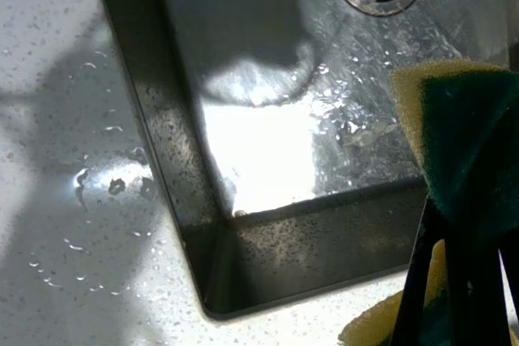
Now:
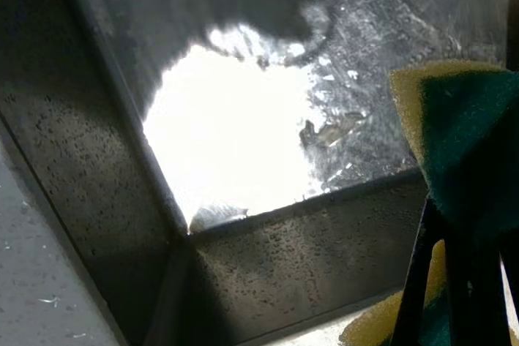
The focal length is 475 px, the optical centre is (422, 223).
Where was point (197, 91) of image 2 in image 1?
[254, 88]
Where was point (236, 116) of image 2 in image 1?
[285, 113]
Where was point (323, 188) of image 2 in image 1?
[354, 184]
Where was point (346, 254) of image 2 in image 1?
[378, 234]
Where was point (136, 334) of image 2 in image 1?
[201, 281]
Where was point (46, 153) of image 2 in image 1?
[151, 114]
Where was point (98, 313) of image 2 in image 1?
[180, 251]
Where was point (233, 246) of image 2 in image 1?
[274, 228]
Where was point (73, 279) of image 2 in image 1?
[165, 217]
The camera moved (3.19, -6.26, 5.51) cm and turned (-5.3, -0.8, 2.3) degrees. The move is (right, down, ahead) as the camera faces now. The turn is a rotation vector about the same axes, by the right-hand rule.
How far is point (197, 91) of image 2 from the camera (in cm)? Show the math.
Same point in image 1: (254, 88)
Lens distortion: small
Corrected for the turn = (254, 88) rotated by (5.3, 0.8, -2.3) degrees = (250, 47)
Parallax in x = 250 - 197 = 53 px
Pixels from centre = 250 - 422 = -172 px
Depth = (focal length * move right - pixels from centre * move ahead) / parallax = (475 * 3.19 - (-172) * 5.51) / 53 = (1515.25 - (-947.72)) / 53 = 2462.97 / 53 = 46.5 cm
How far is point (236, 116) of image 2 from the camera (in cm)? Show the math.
Same point in image 1: (285, 113)
Lens distortion: small
Corrected for the turn = (285, 113) rotated by (5.3, 0.8, -2.3) degrees = (283, 72)
Parallax in x = 283 - 236 = 47 px
Pixels from centre = 283 - 422 = -139 px
Depth = (focal length * move right - pixels from centre * move ahead) / parallax = (475 * 3.19 - (-139) * 5.51) / 47 = (1515.25 - (-765.89)) / 47 = 2281.14 / 47 = 48.5 cm
